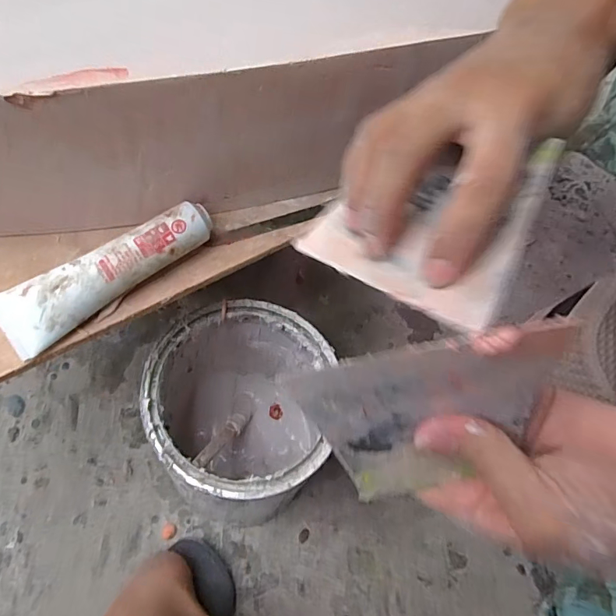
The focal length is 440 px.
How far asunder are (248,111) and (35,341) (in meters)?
0.21

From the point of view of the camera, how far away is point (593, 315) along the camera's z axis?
49.7cm

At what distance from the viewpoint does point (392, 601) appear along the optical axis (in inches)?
19.87

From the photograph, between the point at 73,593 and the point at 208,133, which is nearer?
the point at 208,133

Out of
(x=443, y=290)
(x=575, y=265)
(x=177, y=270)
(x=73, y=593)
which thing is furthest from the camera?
(x=575, y=265)

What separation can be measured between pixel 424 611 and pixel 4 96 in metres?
0.59

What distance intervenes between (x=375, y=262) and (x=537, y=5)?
16.2 centimetres

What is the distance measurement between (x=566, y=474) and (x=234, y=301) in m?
0.27

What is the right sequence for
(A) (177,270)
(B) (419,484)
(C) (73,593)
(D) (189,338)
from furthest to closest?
(C) (73,593) > (D) (189,338) > (A) (177,270) > (B) (419,484)

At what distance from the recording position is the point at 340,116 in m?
0.33

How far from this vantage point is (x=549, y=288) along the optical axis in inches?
28.35

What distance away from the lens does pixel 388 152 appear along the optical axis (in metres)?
0.20

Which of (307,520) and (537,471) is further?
(307,520)

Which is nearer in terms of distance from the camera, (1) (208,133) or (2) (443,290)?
(2) (443,290)

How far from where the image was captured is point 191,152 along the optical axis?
0.30 meters

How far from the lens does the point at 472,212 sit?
0.614 feet

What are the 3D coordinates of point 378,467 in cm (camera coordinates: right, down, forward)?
(3.4, 8.1, 24.5)

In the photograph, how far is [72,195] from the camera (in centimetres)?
29.7

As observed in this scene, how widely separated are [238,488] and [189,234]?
0.629 feet

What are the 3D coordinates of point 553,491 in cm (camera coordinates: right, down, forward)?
(9.6, 7.2, 20.0)

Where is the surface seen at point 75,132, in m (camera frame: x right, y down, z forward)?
(-0.148, -0.112, 0.252)

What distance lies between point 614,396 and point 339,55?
38.9cm

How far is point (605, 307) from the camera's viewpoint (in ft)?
1.63
